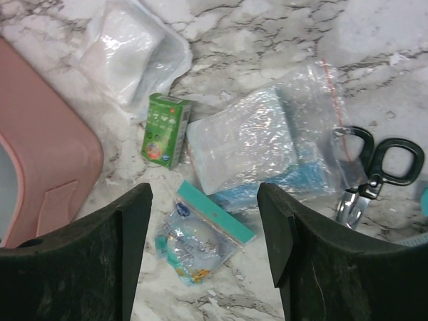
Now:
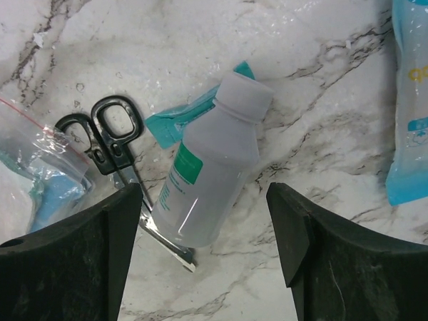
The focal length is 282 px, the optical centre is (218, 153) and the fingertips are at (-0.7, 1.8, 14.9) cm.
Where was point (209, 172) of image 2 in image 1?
out of view
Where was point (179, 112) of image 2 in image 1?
out of view
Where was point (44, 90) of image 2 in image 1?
[357, 95]
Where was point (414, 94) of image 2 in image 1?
out of view
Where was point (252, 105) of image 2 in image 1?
out of view
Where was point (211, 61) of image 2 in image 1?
out of view
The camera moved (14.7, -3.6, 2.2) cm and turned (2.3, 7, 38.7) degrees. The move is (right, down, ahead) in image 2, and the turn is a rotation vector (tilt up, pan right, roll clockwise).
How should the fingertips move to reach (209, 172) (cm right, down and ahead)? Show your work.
In image 1: out of view, so can't triangulate
Depth: about 14.6 cm
Right of the camera = (x - centre x) * depth / focal length = (209 - 218) * 14.6 / 282 = -0.5 cm
Down from the camera = (y - centre y) * depth / focal length = (172 - 153) * 14.6 / 282 = 1.0 cm
Offset = (right, down, depth) - fingertips = (-0.5, 1.0, 14.6) - (-0.7, 1.8, 14.9) = (0.2, -0.8, -0.3) cm
Would the fingertips close on that exact spot? yes
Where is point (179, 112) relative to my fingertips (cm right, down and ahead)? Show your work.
In image 1: out of view, so can't triangulate
Depth: about 17.5 cm
Right of the camera = (x - centre x) * depth / focal length = (179 - 218) * 17.5 / 282 = -2.4 cm
Down from the camera = (y - centre y) * depth / focal length = (112 - 153) * 17.5 / 282 = -2.5 cm
Offset = (right, down, depth) - fingertips = (-2.4, -2.5, 17.5) - (-0.7, 1.8, 14.9) = (-1.7, -4.3, 2.6) cm
Would the fingertips close on that exact spot? no
